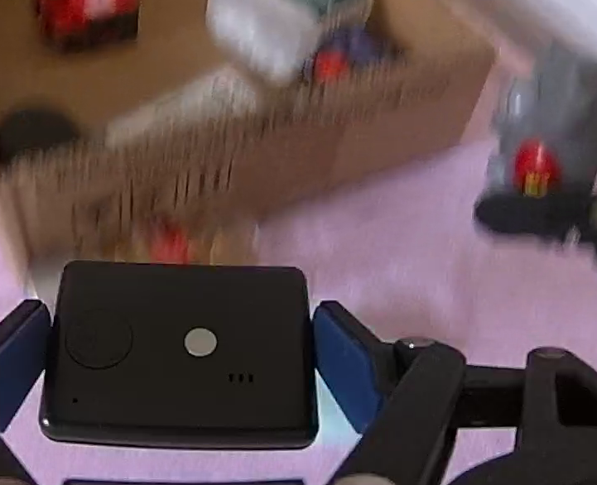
> Find the distance between the point at x=416, y=320 and the camera. Answer in cm. Leave out the unit.
28.3
> Find the distance between the point at x=419, y=139 and the camera. Answer in cm. Leave out the unit.
31.7
> Find the distance between the point at x=121, y=96 and the camera. Answer in cm. Leave out the unit.
31.1
> Find the distance between the point at x=412, y=134 and the camera. Answer in cm. Leave out the unit.
30.9
